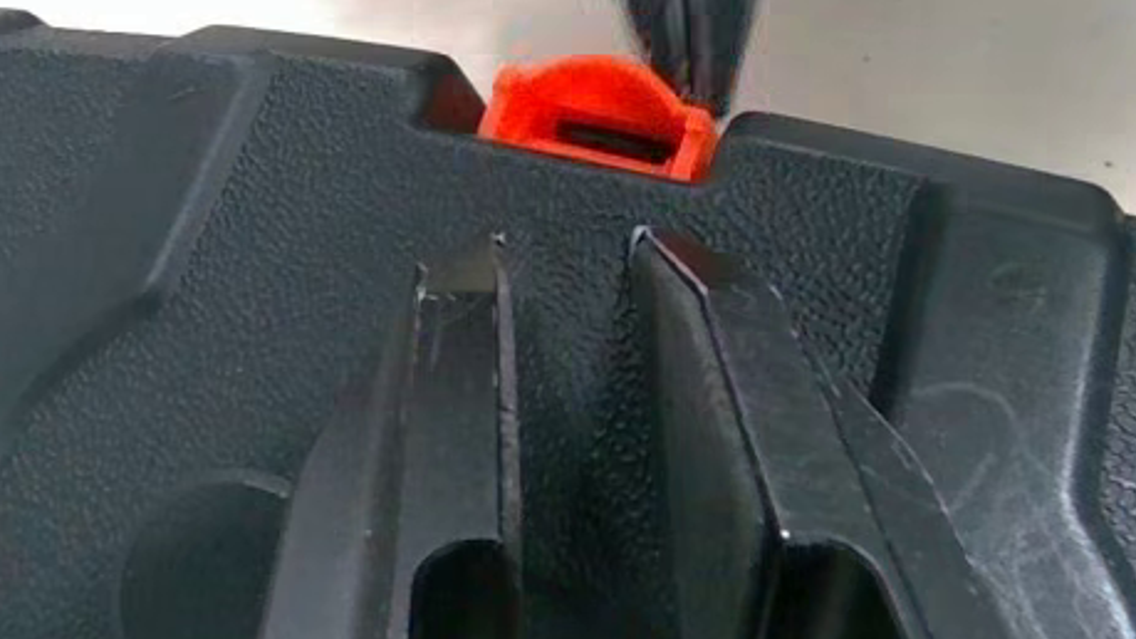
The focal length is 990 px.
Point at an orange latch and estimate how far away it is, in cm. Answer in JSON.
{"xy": [597, 115], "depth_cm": 12.5}
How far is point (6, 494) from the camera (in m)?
0.11
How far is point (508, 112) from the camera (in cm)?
12.5
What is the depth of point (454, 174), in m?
0.11
